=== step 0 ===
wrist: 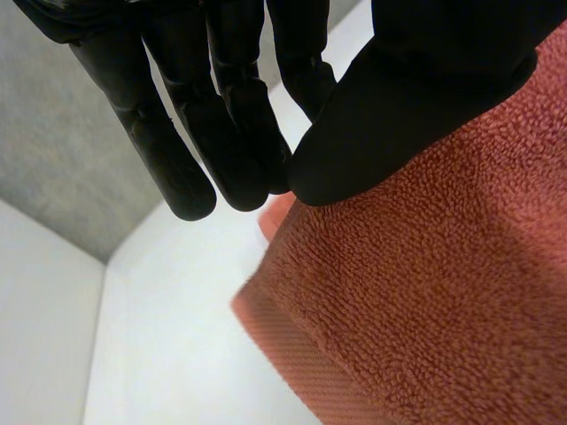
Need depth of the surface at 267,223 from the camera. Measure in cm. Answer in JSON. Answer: {"answer_cm": 35.6}
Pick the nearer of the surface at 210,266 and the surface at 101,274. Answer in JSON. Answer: {"answer": "surface at 210,266"}
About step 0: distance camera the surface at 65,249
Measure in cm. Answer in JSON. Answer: {"answer_cm": 57.8}
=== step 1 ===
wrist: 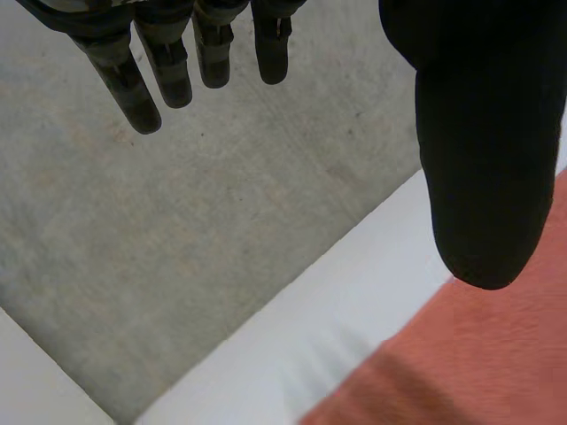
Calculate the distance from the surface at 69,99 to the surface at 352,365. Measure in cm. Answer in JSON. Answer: {"answer_cm": 60.2}
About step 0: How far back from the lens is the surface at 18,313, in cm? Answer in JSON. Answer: {"answer_cm": 39.5}
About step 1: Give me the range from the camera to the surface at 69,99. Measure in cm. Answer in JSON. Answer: {"answer_cm": 58.3}
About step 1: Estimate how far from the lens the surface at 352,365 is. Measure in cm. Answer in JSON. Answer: {"answer_cm": 34.4}
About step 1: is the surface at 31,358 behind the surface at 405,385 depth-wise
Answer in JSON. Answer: {"answer": true}
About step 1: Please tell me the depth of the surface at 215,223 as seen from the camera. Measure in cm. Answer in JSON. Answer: {"answer_cm": 63.4}
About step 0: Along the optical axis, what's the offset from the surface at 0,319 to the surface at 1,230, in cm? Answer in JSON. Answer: {"answer_cm": 11.8}
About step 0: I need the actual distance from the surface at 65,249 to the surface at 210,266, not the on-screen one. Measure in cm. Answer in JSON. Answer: {"answer_cm": 34.7}
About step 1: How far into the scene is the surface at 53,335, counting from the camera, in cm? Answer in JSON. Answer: {"answer_cm": 57.9}
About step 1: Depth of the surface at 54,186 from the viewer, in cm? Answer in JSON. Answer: {"answer_cm": 57.9}
